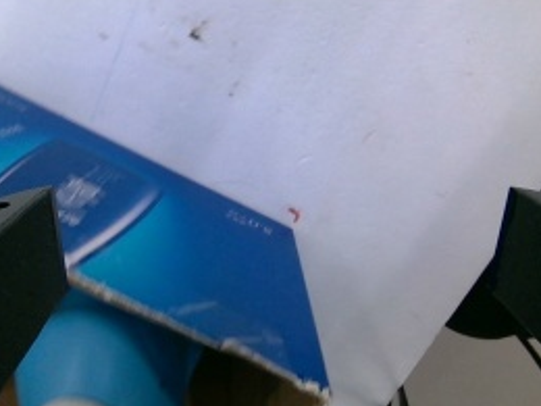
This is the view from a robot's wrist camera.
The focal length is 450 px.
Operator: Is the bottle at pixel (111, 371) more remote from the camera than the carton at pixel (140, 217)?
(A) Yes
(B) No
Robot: (B) No
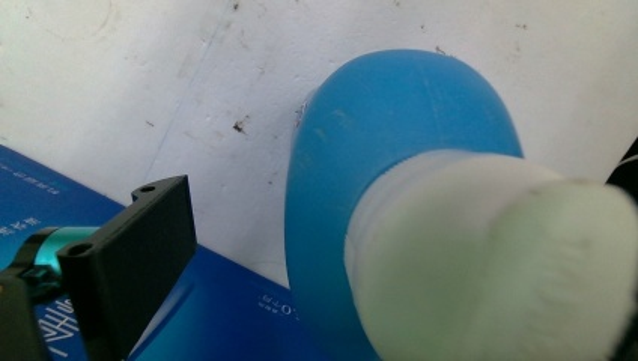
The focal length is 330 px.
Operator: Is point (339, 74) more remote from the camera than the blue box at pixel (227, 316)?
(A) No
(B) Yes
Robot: (A) No
